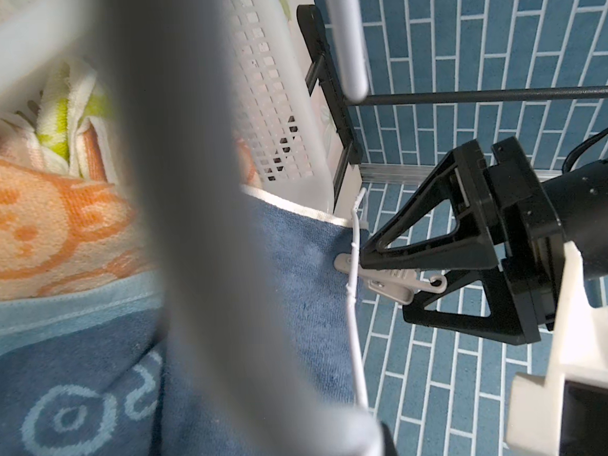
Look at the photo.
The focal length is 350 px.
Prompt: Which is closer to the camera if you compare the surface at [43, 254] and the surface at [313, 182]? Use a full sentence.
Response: Of the two, the surface at [43, 254] and the surface at [313, 182], the one nearest the camera is the surface at [43, 254].

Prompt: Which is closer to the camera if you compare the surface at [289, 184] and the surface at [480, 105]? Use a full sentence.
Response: Of the two, the surface at [289, 184] and the surface at [480, 105], the one nearest the camera is the surface at [289, 184].

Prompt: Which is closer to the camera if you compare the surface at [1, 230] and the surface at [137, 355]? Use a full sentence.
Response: Of the two, the surface at [1, 230] and the surface at [137, 355], the one nearest the camera is the surface at [1, 230].

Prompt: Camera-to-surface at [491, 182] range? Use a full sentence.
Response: The range from the camera to the surface at [491, 182] is 17.0 cm.

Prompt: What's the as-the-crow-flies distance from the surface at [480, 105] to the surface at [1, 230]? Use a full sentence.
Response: The distance of the surface at [480, 105] from the surface at [1, 230] is about 69.1 cm.

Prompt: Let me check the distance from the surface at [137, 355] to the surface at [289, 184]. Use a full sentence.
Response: The distance separating the surface at [137, 355] and the surface at [289, 184] is roughly 21.3 cm.

